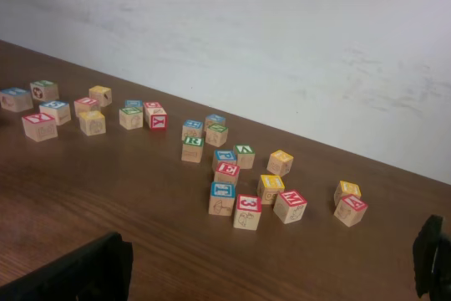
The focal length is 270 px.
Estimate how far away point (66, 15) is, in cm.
68.3
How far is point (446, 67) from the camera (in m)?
0.501
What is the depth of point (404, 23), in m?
0.491
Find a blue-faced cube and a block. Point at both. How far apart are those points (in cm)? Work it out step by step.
Blue-faced cube: at (55, 108), depth ≈ 44.4 cm
Block: at (248, 211), depth ≈ 32.8 cm
Gap in the image plane ≈ 35.5 cm
Depth gap = 44.4 − 32.8 = 11.6 cm
Total distance = √(gap in the image plane² + depth gap²) = √(35.5² + 11.6²) = 37.3 cm
